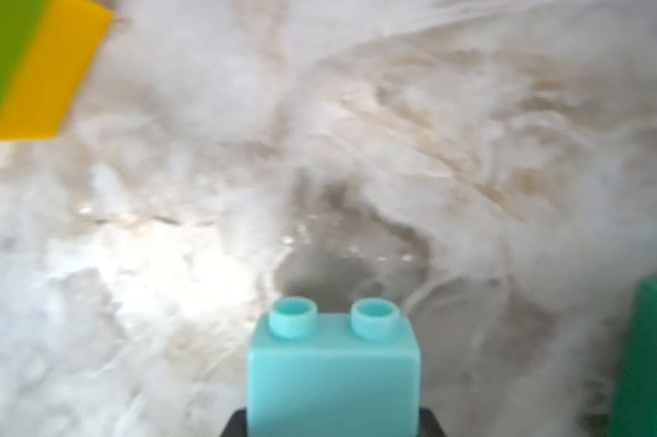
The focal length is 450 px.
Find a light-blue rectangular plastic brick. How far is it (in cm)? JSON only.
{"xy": [335, 368], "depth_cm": 8.0}
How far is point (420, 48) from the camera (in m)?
0.09
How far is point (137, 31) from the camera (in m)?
0.10
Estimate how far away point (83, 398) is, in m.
0.11
